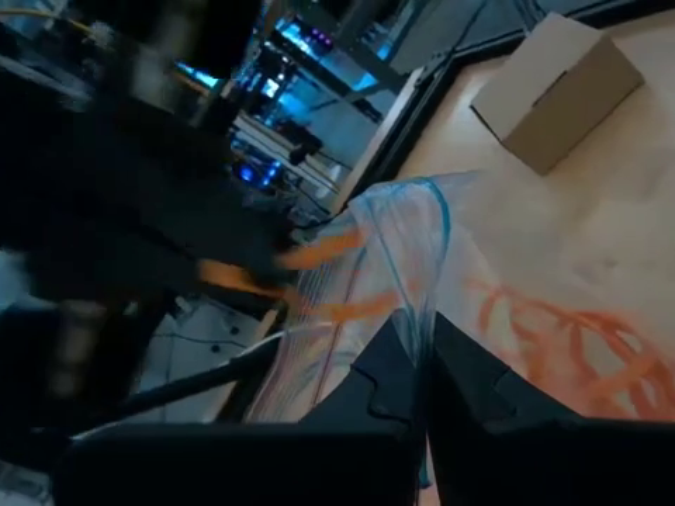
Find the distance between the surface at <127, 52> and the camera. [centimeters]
17 cm
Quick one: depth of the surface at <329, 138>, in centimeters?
351 cm
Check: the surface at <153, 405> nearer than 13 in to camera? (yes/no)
no
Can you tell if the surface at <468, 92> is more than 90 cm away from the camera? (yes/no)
no
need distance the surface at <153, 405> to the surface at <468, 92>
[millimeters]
576 mm
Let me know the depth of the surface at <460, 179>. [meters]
0.49 m
